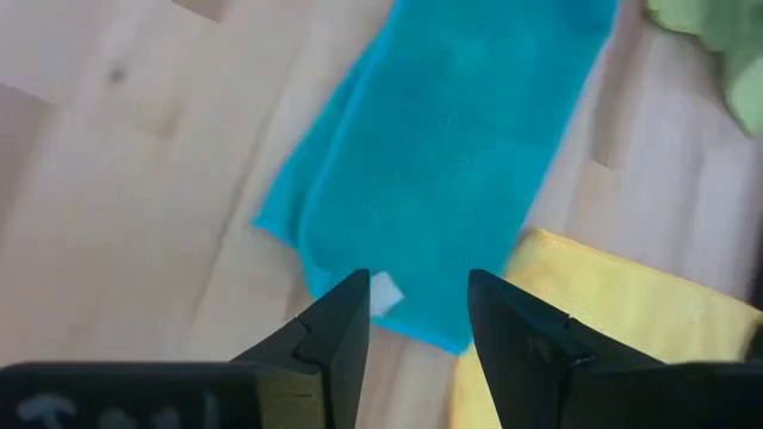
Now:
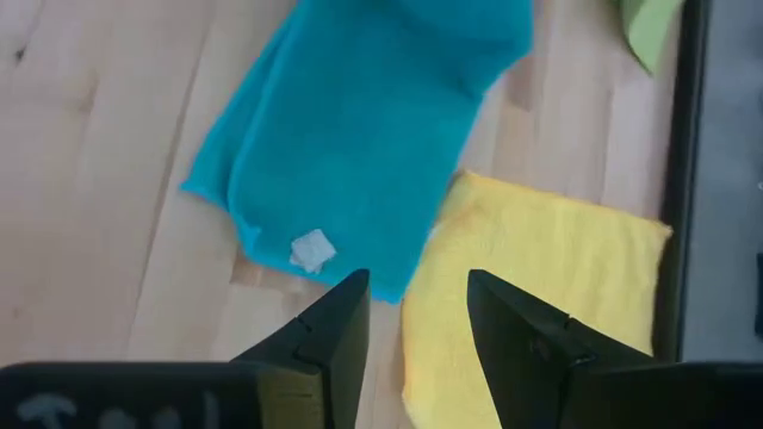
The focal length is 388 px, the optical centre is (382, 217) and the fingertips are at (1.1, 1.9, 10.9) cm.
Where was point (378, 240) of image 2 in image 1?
[444, 289]
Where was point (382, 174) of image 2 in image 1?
[453, 221]
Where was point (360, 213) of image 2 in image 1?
[429, 259]
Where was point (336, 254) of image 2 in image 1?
[403, 299]
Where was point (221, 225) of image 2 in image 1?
[288, 266]
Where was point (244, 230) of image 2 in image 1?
[310, 269]
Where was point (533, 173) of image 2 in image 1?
[609, 239]
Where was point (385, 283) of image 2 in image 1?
[447, 334]
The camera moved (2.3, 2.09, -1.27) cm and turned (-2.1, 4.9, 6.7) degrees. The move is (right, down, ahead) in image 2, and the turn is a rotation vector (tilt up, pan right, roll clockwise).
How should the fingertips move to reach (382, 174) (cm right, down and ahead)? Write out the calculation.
In image 1: (453, 221)
Lens distortion: small
Without the rotation = (453, 221) rotated by (2.1, -4.9, -6.7) degrees = (418, 201)
Disparity in x = 418 - 382 = 36 px
Pixels from centre = 418 - 382 = 36 px
Depth = (focal length * move right - pixels from centre * move ahead) / disparity = (388 * 2.3 - 36 * (-1.27)) / 36 = (892.4 - (-45.72)) / 36 = 938.12 / 36 = 26.1 cm
Right of the camera = (x - centre x) * depth / focal length = (382 - 382) * 26.1 / 388 = 0.0 cm
Down from the camera = (y - centre y) * depth / focal length = (174 - 217) * 26.1 / 388 = -2.9 cm
From the fingertips = (right, down, depth) - fingertips = (0.0, -2.9, 26.1) - (1.1, 1.9, 10.9) = (-1.1, -4.8, 15.2) cm
Would the fingertips close on that exact spot? no
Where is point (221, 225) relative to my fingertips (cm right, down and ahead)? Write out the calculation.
In image 1: (288, 266)
Lens distortion: small
Without the rotation = (288, 266) rotated by (2.1, -4.9, -6.7) degrees = (258, 265)
Disparity in y = 265 - 225 = 40 px
Pixels from centre = 265 - 217 = 48 px
Depth = (focal length * move down - pixels from centre * move ahead) / disparity = (388 * 2.09 - 48 * (-1.27)) / 40 = (810.92 - (-60.96)) / 40 = 871.88 / 40 = 21.8 cm
Right of the camera = (x - centre x) * depth / focal length = (221 - 382) * 21.8 / 388 = -9.0 cm
Down from the camera = (y - centre y) * depth / focal length = (225 - 217) * 21.8 / 388 = 0.4 cm
From the fingertips = (right, down, depth) - fingertips = (-9.0, 0.4, 21.8) - (1.1, 1.9, 10.9) = (-10.1, -1.5, 10.9) cm
Would the fingertips close on that exact spot? no
